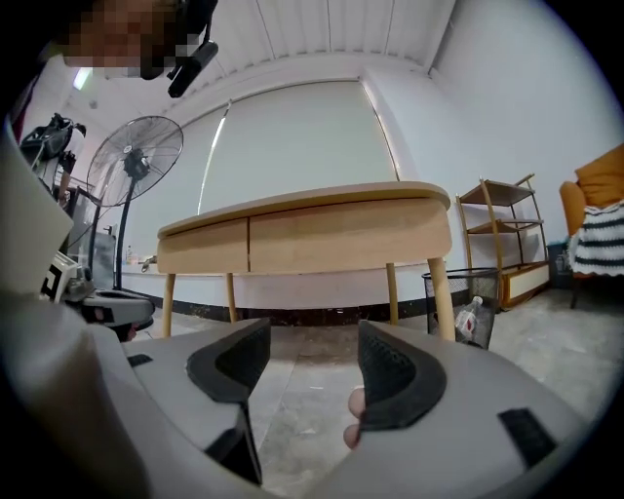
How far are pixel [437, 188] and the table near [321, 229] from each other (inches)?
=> 9.2 inches
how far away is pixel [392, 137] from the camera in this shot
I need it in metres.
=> 1.029 metres
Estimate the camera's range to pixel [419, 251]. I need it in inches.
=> 9.2 inches
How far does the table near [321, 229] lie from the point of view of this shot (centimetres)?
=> 26.5 centimetres
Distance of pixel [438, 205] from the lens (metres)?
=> 0.232 metres
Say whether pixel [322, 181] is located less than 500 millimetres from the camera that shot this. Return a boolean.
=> false
